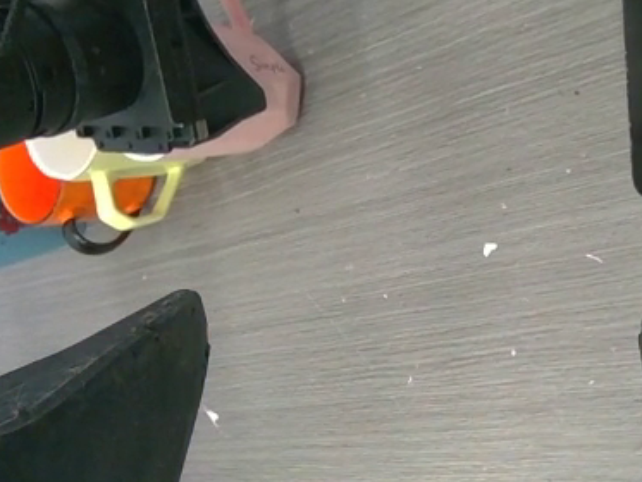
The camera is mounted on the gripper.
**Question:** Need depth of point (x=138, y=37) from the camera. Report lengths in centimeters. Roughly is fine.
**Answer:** 34 centimeters.

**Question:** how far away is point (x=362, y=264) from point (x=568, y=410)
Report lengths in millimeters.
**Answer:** 163 millimeters.

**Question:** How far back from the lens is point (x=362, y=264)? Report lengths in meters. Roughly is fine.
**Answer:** 0.50 meters.

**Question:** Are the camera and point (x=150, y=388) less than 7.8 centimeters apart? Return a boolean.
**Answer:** False

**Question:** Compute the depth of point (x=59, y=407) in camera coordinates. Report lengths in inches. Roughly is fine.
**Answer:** 4 inches.

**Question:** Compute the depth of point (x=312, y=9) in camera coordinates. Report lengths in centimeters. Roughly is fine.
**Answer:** 50 centimeters.

